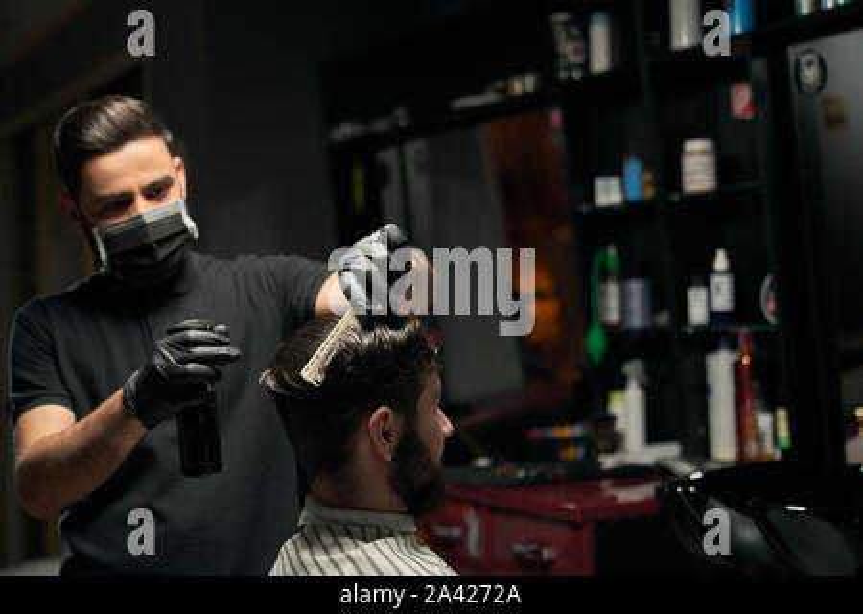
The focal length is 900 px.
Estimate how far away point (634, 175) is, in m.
3.01
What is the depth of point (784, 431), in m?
2.64
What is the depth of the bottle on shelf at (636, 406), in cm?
301.0
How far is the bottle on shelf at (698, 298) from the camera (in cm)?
286.3
